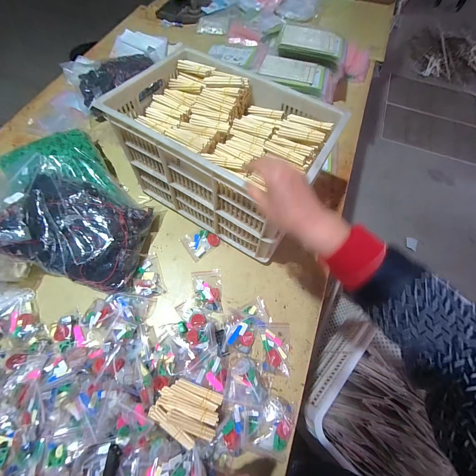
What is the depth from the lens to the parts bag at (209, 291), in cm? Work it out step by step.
Opposite edges: (212, 270), (212, 312)
Real size across the line of sight ≈ 10.8 cm
Apparent size = 312 - 270 = 42 px
Focal length ≈ 230 px
Depth = focal length · real size / apparent size = 230 · 10.8 / 42 = 59.1 cm
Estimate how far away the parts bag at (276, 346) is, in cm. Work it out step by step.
Opposite edges: (274, 323), (275, 374)
Real size across the line of sight ≈ 12.1 cm
Apparent size = √((275 - 274)² + (374 - 323)²) = 51 px
Depth = focal length · real size / apparent size = 230 · 12.1 / 51 = 54.6 cm
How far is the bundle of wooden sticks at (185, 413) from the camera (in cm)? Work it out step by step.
Opposite edges: (149, 408), (215, 435)
Real size across the line of sight ≈ 13.9 cm
Apparent size = √((215 - 149)² + (435 - 408)²) = 71 px
Depth = focal length · real size / apparent size = 230 · 13.9 / 71 = 45.0 cm
